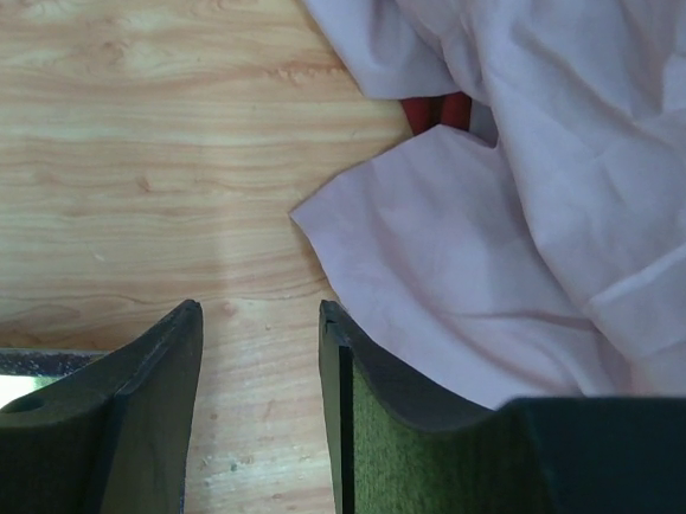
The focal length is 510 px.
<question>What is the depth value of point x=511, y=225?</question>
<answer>30.0 cm</answer>
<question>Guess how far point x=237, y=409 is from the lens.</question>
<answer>28.3 cm</answer>
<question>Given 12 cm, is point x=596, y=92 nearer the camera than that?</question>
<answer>No</answer>
